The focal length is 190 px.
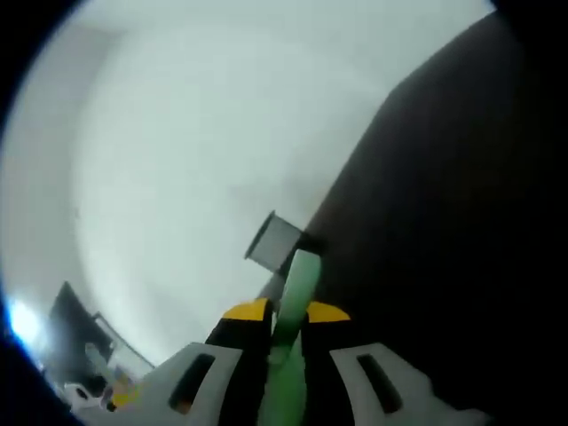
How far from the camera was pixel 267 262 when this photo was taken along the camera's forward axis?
10.89 inches

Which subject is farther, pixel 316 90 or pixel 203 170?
pixel 203 170

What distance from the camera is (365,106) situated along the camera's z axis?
1.410 ft

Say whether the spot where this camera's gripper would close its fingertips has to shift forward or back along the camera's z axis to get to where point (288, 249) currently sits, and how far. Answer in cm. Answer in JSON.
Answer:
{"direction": "forward", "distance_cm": 14.3}

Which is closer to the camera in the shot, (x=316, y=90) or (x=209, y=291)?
(x=316, y=90)

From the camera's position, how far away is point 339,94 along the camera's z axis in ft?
1.41

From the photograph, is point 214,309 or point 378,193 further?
point 214,309

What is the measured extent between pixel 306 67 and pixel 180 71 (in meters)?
0.45

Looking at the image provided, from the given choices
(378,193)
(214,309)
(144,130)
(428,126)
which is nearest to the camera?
(428,126)

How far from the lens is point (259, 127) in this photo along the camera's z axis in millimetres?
488

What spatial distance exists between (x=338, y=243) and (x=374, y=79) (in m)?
0.48

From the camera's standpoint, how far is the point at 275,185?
533mm

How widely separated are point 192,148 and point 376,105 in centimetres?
58.0

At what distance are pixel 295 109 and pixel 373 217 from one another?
16.41 inches

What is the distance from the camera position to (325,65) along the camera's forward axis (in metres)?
0.40

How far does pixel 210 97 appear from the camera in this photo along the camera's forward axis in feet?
1.55

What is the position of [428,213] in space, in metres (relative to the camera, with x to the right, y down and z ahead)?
(0.092, -0.001, 0.095)

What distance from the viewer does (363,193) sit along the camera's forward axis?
9.40 inches

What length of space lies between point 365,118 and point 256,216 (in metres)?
0.43

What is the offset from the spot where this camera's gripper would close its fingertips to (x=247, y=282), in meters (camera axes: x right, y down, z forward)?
(-0.150, 0.192, 0.520)

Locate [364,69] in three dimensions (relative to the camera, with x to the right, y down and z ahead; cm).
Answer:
(21.7, -39.8, 36.3)

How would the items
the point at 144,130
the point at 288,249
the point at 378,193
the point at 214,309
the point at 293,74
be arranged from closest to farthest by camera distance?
the point at 378,193
the point at 288,249
the point at 293,74
the point at 144,130
the point at 214,309

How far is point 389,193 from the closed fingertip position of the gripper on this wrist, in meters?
0.12

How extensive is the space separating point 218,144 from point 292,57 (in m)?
0.35

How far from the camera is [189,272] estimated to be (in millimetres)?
675

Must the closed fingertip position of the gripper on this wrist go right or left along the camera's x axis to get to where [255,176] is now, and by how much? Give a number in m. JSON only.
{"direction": "left", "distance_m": 0.098}

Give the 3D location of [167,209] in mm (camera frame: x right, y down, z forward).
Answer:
(-441, -20, 605)
